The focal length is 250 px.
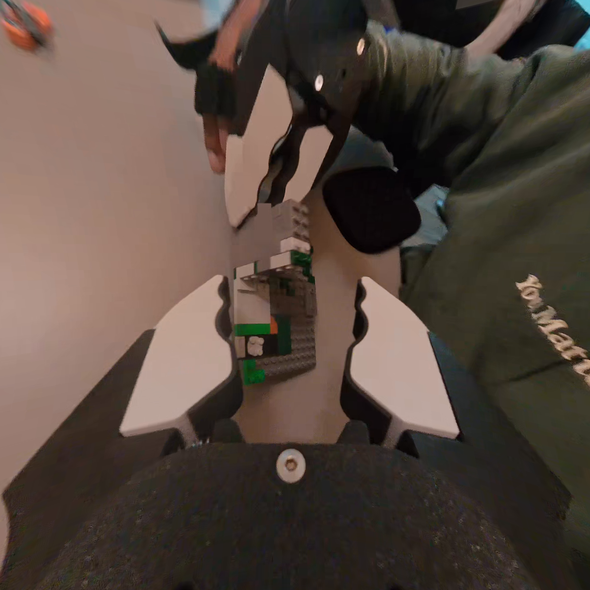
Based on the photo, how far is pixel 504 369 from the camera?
215 mm

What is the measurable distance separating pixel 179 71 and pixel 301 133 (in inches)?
9.42

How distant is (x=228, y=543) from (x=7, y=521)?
189mm

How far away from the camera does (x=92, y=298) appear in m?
0.182

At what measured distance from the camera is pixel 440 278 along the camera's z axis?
0.278 meters

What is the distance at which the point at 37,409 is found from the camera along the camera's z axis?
15.1 centimetres

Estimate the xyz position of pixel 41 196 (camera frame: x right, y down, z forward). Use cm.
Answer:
(-19.2, -7.4, 18.7)

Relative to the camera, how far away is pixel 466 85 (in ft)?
0.963

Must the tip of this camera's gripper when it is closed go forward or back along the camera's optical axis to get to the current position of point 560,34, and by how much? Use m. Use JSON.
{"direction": "forward", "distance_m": 0.391}

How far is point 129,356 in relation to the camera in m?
0.077

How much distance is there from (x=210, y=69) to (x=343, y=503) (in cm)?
20.2

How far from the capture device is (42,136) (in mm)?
200

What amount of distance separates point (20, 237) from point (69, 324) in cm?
7.1

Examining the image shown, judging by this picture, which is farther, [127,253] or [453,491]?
[127,253]

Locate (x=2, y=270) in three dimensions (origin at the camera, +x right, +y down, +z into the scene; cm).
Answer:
(-19.3, -1.6, 16.4)

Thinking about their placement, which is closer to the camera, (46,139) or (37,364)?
(37,364)

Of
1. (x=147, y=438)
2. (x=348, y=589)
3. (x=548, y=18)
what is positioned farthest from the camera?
(x=548, y=18)

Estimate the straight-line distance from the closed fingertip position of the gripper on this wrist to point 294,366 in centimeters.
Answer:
10.0

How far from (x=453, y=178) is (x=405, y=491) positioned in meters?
0.419

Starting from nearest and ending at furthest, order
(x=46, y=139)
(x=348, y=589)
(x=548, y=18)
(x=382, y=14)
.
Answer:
1. (x=348, y=589)
2. (x=382, y=14)
3. (x=46, y=139)
4. (x=548, y=18)

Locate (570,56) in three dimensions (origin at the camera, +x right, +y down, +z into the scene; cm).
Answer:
(26.9, -23.2, 24.1)

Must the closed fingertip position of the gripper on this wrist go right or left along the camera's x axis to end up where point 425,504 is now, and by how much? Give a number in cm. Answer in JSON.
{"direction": "right", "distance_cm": 2.5}

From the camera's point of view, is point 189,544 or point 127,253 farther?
point 127,253

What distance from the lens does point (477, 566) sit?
0.125ft

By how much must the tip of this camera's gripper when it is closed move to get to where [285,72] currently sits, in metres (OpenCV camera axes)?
(-0.004, -0.121, 0.001)

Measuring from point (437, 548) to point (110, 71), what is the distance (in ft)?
1.298

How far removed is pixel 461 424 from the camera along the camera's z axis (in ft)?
0.200
